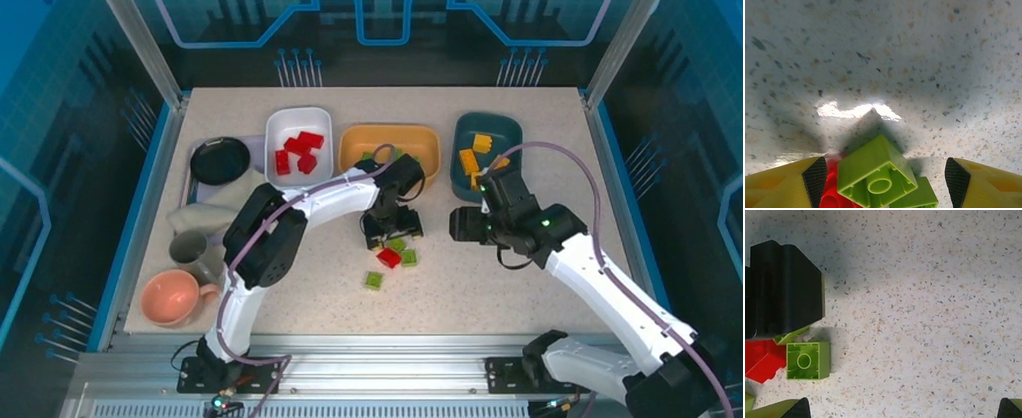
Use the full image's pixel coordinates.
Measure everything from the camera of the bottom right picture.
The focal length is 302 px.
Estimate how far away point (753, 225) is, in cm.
30.7
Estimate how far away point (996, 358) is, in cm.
24.3
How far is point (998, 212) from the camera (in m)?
0.254
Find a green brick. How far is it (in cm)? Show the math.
Pixel: (808, 360)
Endpoints: (786, 360), (829, 360)
Size in pixels = 829 - 786 = 43 px
True size ≈ 3.7 cm
Distance = focal length × true size / size in pixels = 302 × 3.7 / 43 = 26.0 cm
